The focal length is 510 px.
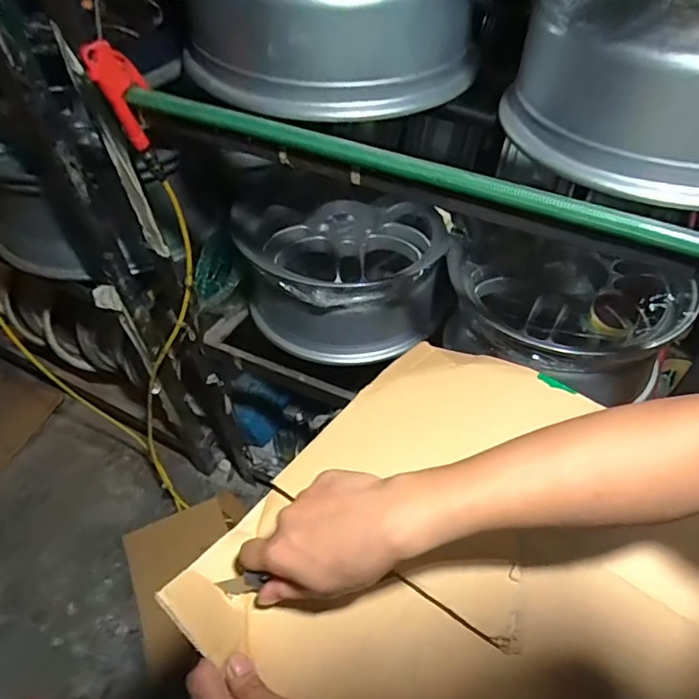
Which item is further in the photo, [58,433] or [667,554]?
[58,433]

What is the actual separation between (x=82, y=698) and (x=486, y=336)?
4.720 feet

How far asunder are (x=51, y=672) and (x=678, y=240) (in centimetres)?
175.5

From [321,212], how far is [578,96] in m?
0.710

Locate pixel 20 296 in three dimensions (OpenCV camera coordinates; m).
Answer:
(-1.010, -0.148, 1.752)

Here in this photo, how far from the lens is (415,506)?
32.2cm

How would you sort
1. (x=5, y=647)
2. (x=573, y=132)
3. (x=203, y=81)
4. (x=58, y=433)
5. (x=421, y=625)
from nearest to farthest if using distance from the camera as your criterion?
(x=421, y=625)
(x=573, y=132)
(x=203, y=81)
(x=5, y=647)
(x=58, y=433)

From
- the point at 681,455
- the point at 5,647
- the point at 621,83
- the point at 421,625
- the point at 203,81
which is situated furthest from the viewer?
the point at 5,647

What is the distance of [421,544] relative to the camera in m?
0.315

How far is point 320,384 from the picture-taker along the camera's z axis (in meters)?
1.117

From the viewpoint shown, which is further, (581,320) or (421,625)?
(581,320)

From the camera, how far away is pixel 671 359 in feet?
4.553

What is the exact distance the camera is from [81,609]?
1498mm

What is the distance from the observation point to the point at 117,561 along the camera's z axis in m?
1.557

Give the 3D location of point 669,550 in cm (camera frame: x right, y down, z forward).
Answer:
(28.2, 17.7, 40.8)

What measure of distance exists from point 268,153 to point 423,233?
47.4cm

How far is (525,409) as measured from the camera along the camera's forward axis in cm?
52.3

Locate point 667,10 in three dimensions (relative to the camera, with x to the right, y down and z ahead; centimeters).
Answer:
(29.2, -30.6, 47.6)

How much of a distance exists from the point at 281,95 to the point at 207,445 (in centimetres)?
117.7

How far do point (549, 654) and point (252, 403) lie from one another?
126.5cm

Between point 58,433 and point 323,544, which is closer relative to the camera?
point 323,544

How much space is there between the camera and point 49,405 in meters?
2.021

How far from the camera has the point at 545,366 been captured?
0.884 meters
